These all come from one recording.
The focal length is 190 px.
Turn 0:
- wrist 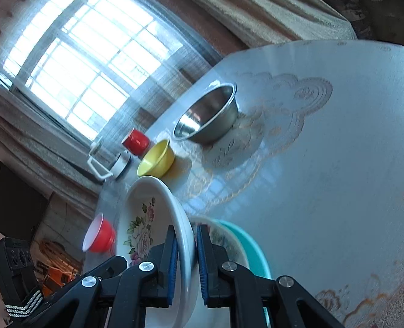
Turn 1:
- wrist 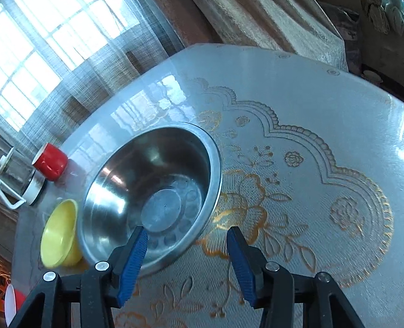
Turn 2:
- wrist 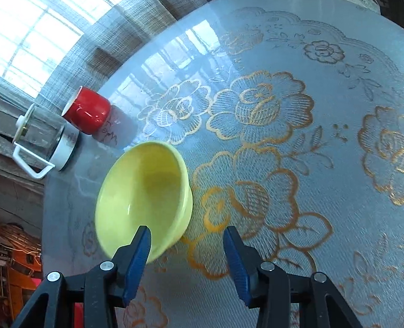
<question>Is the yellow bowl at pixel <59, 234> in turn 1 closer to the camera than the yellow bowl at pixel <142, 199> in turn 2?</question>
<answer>Nope</answer>
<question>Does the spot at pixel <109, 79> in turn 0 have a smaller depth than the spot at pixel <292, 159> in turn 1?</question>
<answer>Nope</answer>
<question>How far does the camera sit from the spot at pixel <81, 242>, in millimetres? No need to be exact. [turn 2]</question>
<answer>223</answer>
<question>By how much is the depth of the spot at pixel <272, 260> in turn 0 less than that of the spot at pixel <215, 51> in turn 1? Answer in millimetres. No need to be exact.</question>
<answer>329</answer>
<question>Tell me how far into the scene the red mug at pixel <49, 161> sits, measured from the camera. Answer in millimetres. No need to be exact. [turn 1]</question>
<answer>360</answer>
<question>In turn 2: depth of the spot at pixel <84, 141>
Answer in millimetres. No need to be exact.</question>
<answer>368</answer>
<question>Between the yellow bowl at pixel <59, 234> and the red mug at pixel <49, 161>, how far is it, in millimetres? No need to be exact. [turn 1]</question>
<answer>236</answer>
